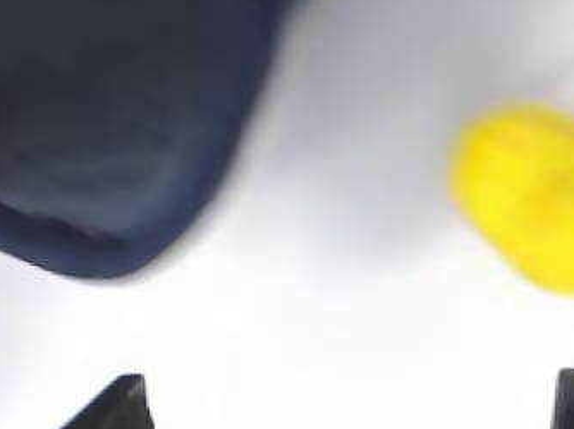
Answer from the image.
The picture puts the spot at pixel [394, 352] at a depth of thirty-six centimetres.
The spot at pixel [275, 181] appears at a camera distance of forty-three centimetres.
Behind the spot at pixel [561, 35], at a greater camera distance, sits the spot at pixel [413, 122], by five centimetres.
The camera sees the spot at pixel [451, 52] at a depth of thirty-four centimetres.
The depth at the spot at pixel [416, 0] is thirty-six centimetres.
